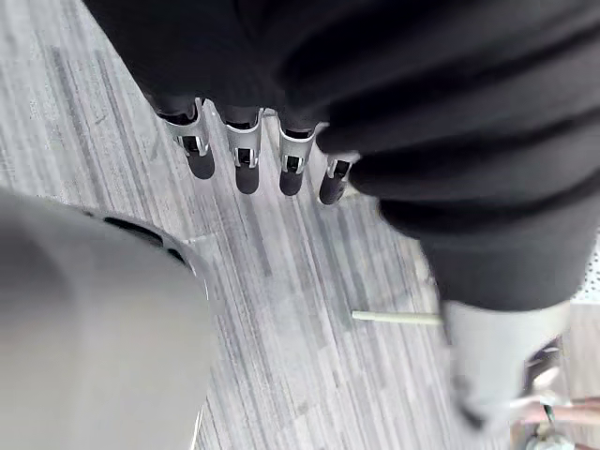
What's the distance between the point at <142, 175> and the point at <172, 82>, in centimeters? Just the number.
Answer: 58.7
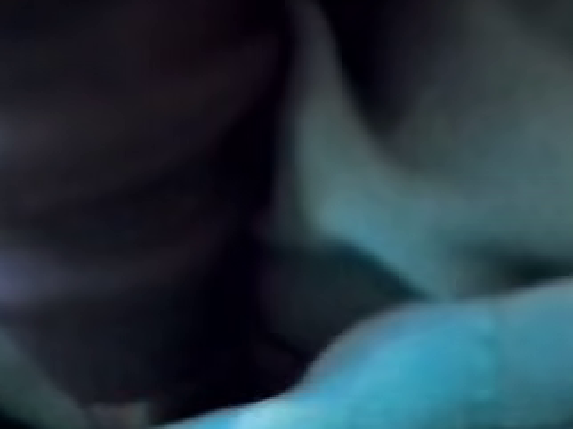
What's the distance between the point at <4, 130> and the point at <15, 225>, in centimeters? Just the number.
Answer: 1.0
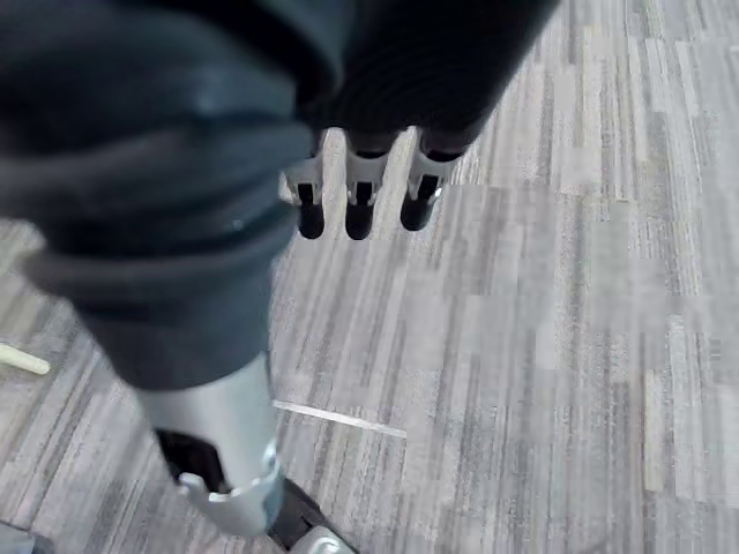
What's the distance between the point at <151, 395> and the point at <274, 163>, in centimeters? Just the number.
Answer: 3.7
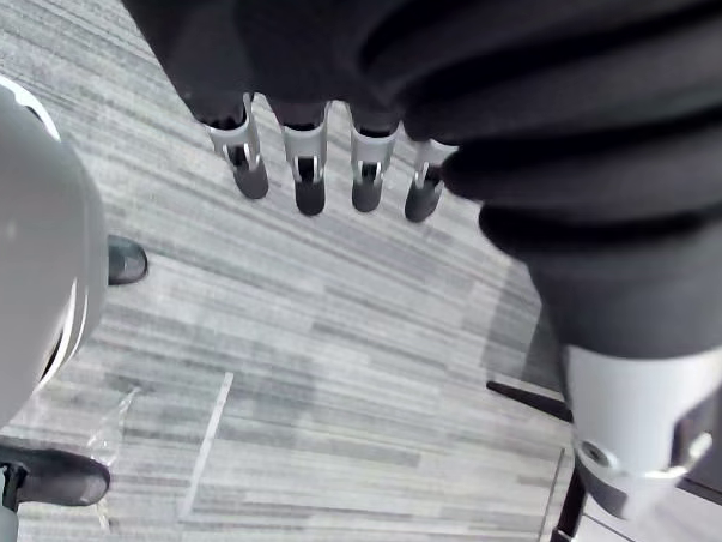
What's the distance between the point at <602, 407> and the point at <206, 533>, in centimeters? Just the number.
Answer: 71.1
